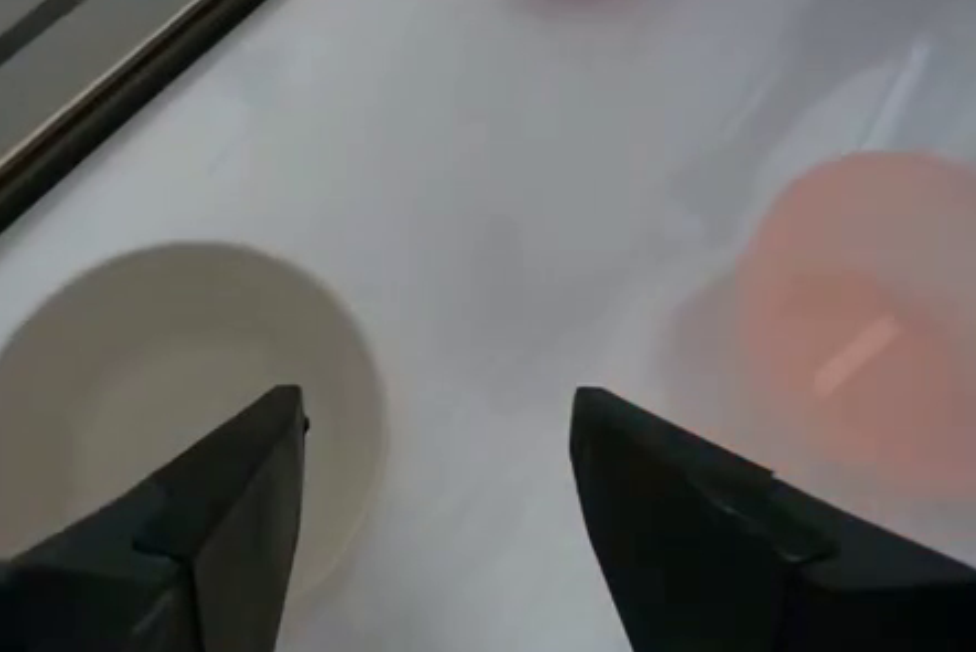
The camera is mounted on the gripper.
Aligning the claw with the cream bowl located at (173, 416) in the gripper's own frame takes 5 inches left and 5 inches down.
